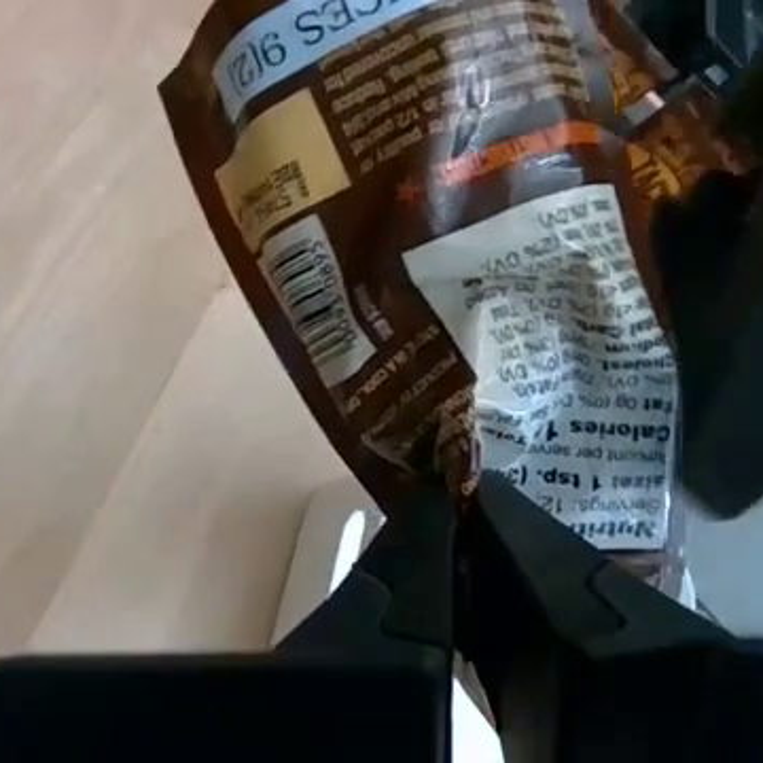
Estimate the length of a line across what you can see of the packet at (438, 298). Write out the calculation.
Actual size ~ 6.0 cm
Edges: (263, 327), (638, 267)
Size in pixels = sqrt((638 - 263)**2 + (327 - 267)**2) = 380 px
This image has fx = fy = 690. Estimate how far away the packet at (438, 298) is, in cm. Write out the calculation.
Distance from the camera = focal length * actual size / size in pixels = 690 * 6.0 / 380 = 10.9 cm
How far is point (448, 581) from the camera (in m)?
0.07
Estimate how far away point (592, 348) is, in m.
0.10
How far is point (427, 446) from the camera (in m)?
0.11
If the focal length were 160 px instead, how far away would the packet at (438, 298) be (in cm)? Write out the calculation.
Distance from the camera = focal length * actual size / size in pixels = 160 * 6.0 / 380 = 2.5 cm
